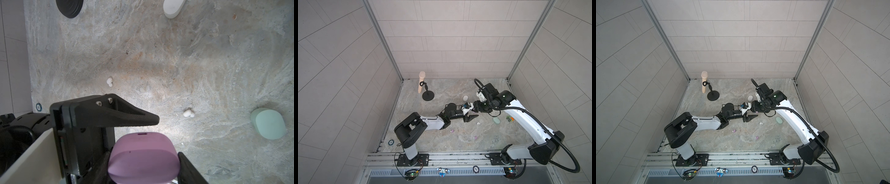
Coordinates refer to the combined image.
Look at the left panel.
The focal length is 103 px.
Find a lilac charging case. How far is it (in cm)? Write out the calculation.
Location: (143, 152)
Endpoints: (109, 158), (178, 158)
Span in pixels = 178 - 109 = 69 px
Physical span ≈ 5.3 cm
Distance from the camera = focal length · physical span / span in pixels = 103 · 5.3 / 69 = 7.9 cm
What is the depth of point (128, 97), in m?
0.335
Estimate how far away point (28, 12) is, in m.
0.442
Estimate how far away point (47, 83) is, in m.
0.465
